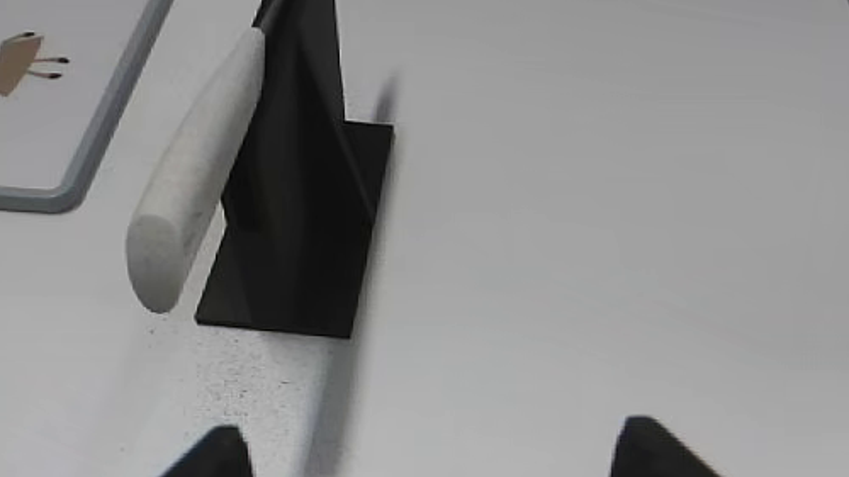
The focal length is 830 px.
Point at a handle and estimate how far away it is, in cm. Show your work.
Location: (175, 211)
Endpoints: (165, 153), (226, 178)
Size in pixels = sqrt((226 - 165)**2 + (178 - 153)**2) = 66 px
True size ~ 2.1 cm
Distance from the camera = focal length * true size / size in pixels = 830 * 2.1 / 66 = 26.4 cm
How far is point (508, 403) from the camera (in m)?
0.39
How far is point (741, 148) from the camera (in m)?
0.49
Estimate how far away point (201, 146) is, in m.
0.28
